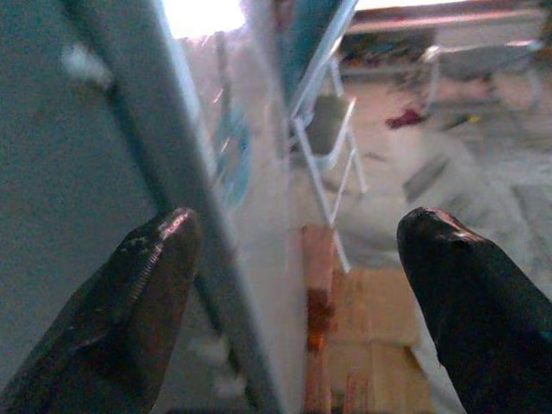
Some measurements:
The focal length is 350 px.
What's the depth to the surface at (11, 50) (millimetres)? Approximately 164 mm
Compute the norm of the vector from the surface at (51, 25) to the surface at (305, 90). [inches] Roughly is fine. Approximately 24 in
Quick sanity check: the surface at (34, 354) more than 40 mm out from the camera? Yes
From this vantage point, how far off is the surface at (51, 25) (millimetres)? Approximately 156 mm
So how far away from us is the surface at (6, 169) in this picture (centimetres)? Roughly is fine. Approximately 21 cm
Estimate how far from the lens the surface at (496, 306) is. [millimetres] Approximately 63 mm
